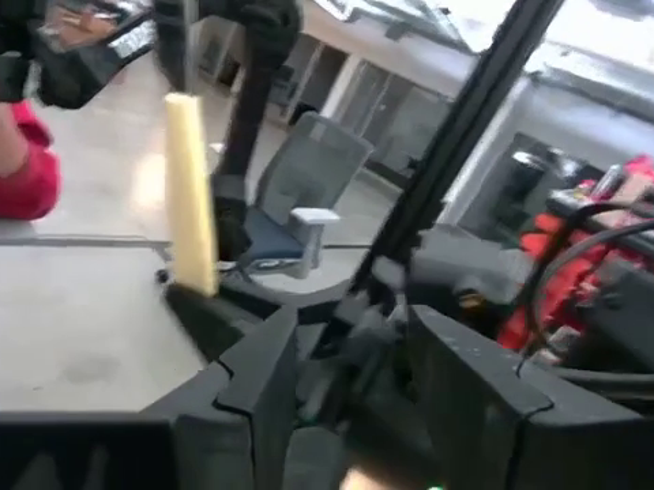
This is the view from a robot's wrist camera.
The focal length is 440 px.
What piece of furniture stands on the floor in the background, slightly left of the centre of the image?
An office chair
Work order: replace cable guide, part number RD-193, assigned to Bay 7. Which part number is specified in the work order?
RD-193
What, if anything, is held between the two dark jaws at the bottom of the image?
Nothing visible
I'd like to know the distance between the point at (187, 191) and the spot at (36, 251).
~2.15 m
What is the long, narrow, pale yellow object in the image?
A strip or block of unclear material
